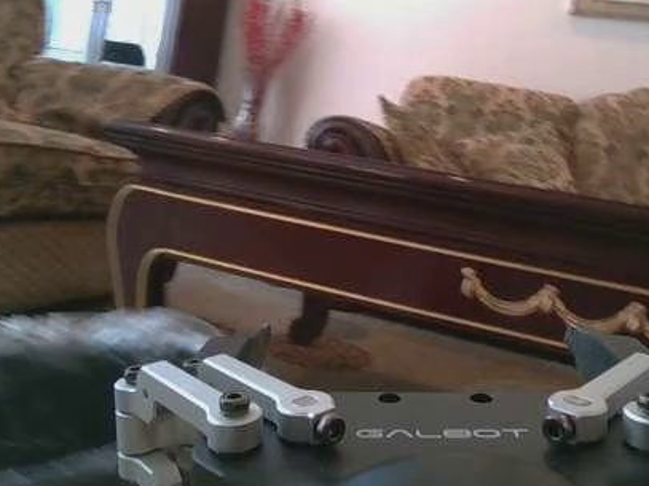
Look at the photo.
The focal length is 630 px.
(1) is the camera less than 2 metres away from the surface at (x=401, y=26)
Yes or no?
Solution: no
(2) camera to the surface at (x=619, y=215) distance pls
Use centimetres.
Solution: 73.4 centimetres from the camera.
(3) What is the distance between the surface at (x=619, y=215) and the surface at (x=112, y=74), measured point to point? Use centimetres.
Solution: 158.3 centimetres or so.
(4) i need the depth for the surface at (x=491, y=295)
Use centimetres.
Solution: Maybe 84.1 centimetres.
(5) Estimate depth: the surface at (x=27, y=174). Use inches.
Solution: Looks like 53.2 inches.
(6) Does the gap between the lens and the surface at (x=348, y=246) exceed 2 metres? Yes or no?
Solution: no
